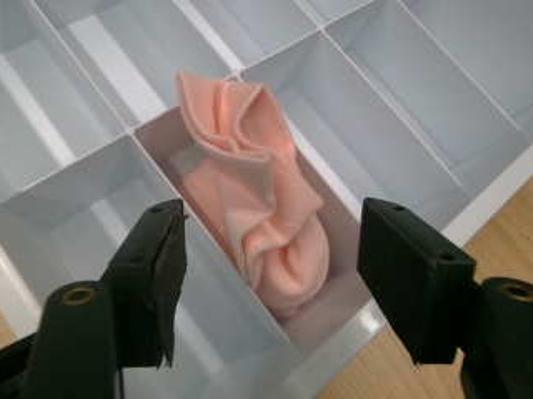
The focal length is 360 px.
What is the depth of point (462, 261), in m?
0.07
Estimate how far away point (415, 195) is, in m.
0.21
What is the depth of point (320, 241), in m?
0.16
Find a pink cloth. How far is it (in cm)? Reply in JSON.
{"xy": [254, 200], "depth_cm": 14.7}
